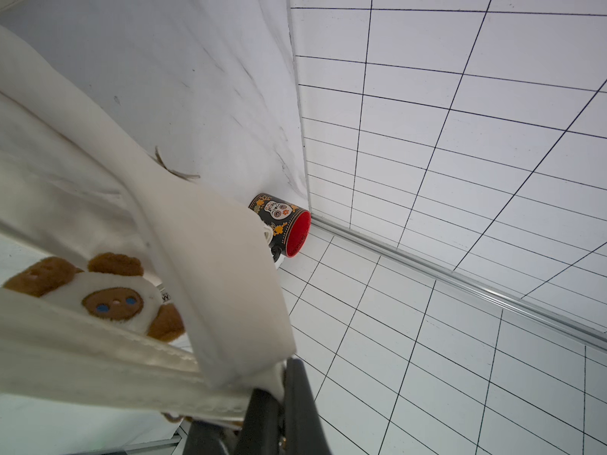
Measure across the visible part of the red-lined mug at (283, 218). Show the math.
Real size ≈ 12.7 cm
Edges: (273, 196), (298, 251)
Size in the image = sqrt((298 - 273)^2 + (251 - 196)^2) = 60 px
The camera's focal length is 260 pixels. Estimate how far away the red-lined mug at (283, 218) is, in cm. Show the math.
Distance = focal length * real size / size in the image = 260 * 12.7 / 60 = 55.0 cm
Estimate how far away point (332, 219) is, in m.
0.840
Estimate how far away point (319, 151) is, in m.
0.649
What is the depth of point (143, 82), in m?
0.291
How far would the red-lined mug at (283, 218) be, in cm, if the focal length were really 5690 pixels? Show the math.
Distance = focal length * real size / size in the image = 5690 * 12.7 / 60 = 1204.4 cm
